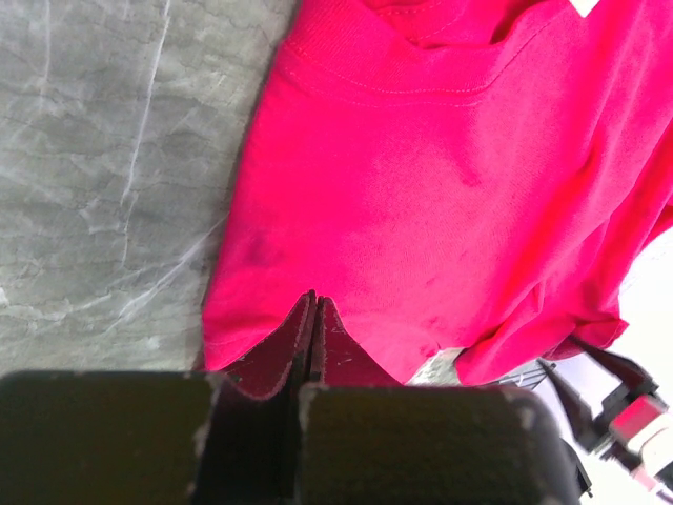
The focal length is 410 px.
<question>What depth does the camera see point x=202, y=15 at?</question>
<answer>10.2 centimetres</answer>
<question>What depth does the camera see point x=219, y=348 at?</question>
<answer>17.7 centimetres</answer>
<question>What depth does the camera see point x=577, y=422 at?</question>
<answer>41.8 centimetres</answer>
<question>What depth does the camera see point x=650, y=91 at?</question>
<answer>23.2 centimetres</answer>
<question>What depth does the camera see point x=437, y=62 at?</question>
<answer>14.1 centimetres</answer>
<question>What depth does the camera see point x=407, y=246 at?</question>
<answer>21.7 centimetres</answer>
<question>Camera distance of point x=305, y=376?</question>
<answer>7.9 centimetres</answer>
